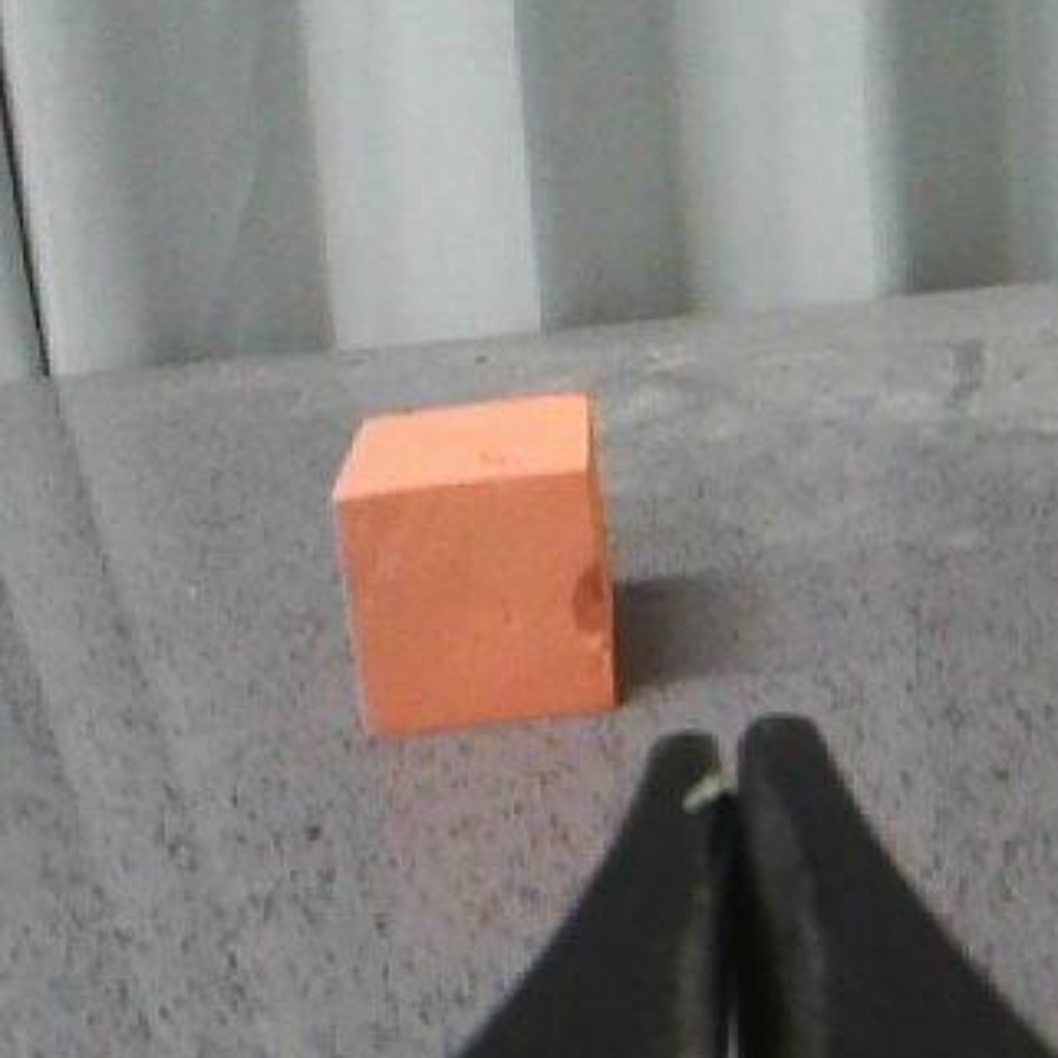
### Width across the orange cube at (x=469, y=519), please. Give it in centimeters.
6.0 cm.

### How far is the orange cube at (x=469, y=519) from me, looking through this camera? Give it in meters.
0.374 m.

